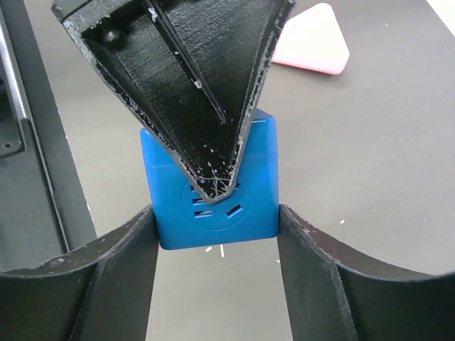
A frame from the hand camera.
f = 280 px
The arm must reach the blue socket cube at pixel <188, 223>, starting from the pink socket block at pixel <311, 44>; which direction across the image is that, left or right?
left
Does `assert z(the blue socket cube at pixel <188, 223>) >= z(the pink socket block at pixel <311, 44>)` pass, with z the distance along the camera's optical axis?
no
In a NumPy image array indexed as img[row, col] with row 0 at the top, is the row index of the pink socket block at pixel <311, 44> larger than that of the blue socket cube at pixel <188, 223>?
no
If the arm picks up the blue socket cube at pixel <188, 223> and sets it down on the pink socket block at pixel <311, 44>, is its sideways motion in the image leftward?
no
